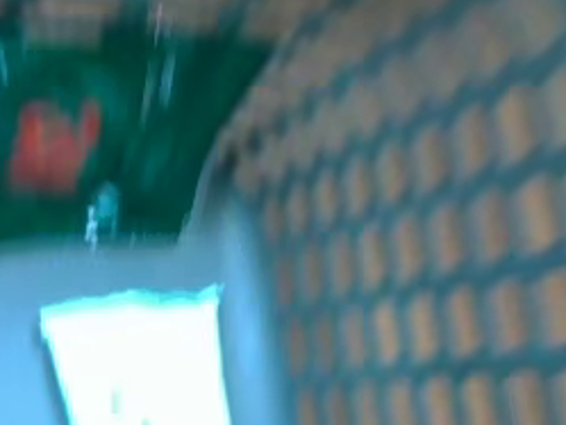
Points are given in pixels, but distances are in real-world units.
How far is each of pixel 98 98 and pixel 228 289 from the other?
142 millimetres

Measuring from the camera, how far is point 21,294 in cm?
34.6

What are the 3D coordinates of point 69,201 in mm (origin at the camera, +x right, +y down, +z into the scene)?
(-92, -5, 334)

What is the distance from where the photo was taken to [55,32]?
0.810 ft

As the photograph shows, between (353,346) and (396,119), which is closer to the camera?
(396,119)

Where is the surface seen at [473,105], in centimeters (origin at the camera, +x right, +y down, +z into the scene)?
(7.3, -4.1, 27.5)

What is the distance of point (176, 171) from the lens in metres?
0.342

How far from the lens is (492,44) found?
10.21 inches

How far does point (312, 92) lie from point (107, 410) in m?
0.169

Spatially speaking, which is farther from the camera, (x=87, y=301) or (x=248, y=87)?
(x=87, y=301)

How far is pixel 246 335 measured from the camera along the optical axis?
1.273ft

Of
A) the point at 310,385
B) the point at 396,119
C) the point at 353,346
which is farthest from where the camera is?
the point at 310,385

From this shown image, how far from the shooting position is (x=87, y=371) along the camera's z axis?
1.137 ft

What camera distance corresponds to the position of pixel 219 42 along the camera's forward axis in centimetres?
27.7

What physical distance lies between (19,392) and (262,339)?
117 millimetres

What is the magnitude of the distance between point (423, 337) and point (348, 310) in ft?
0.152

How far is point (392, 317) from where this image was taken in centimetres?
32.6

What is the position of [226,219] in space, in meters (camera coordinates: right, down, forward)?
(-0.029, 0.004, 0.396)

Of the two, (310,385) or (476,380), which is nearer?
(476,380)

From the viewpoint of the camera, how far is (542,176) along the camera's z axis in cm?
25.8

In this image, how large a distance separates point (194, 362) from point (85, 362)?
0.169 feet

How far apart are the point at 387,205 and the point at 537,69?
3.75 inches

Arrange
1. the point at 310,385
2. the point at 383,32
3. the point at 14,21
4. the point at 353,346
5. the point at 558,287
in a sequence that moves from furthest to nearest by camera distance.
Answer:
the point at 310,385 → the point at 353,346 → the point at 383,32 → the point at 558,287 → the point at 14,21
